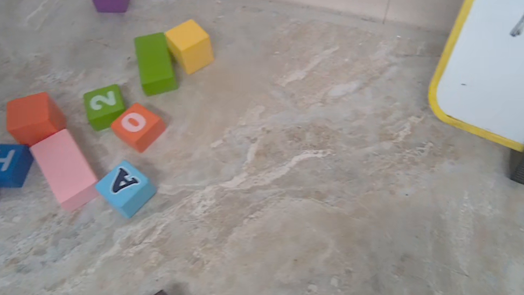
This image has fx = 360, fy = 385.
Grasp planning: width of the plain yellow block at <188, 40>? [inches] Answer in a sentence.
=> The real-world width of the plain yellow block at <188, 40> is close to 1.5 inches.
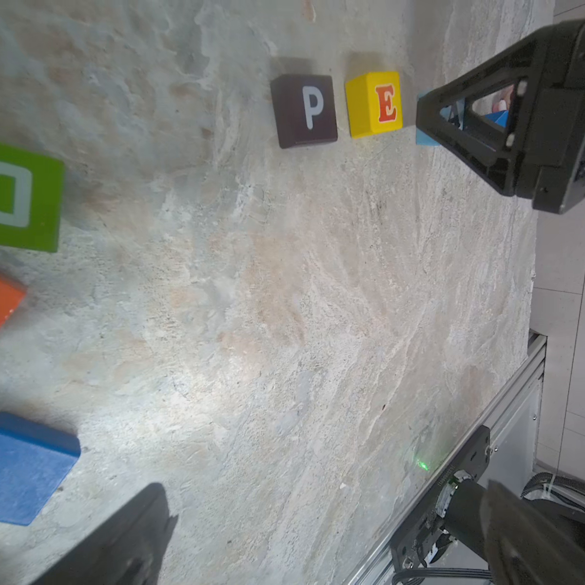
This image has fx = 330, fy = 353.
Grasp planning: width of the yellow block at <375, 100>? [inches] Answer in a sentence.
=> The real-world width of the yellow block at <375, 100> is close to 1.3 inches.
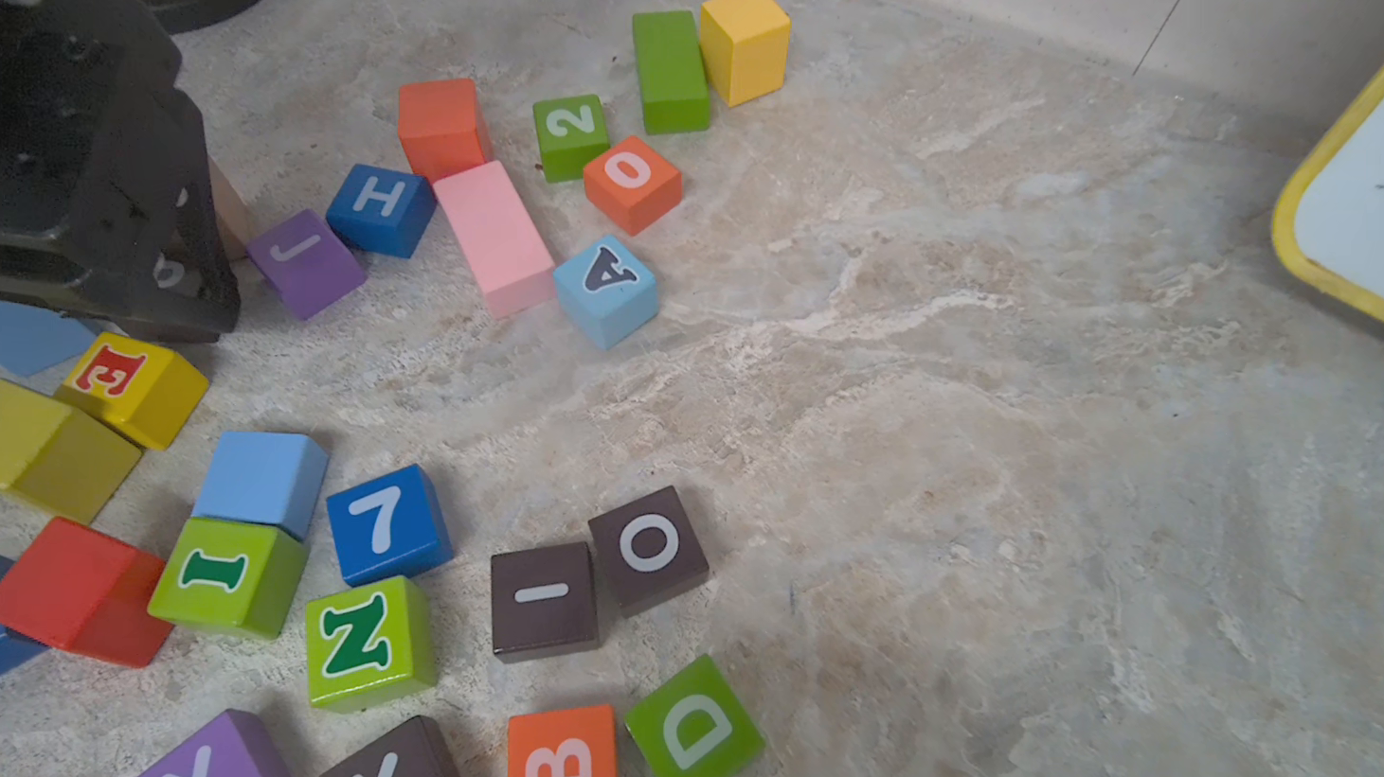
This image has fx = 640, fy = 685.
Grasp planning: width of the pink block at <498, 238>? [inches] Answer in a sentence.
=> The real-world width of the pink block at <498, 238> is close to 1.1 inches.
